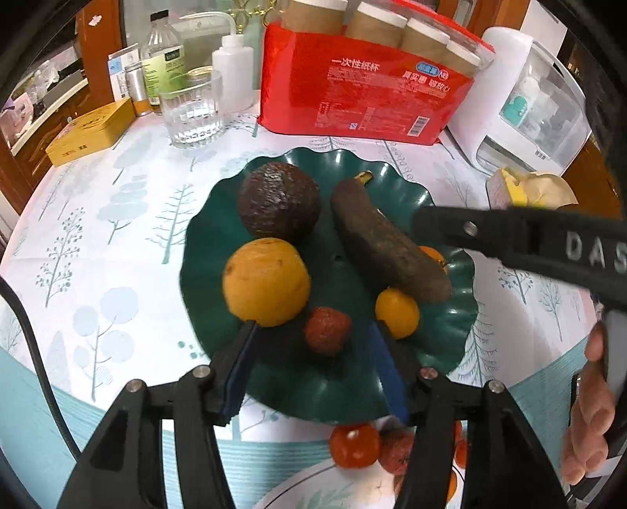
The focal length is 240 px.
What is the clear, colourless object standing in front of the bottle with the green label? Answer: a drinking glass
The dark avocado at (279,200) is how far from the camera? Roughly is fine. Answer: I'd estimate 15 cm.
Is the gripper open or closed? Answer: The gripper is open, with its two jaws apart.
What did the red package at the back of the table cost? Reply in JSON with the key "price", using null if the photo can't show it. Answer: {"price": null}
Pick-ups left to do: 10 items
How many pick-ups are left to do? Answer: There are 10 items left to pick up.
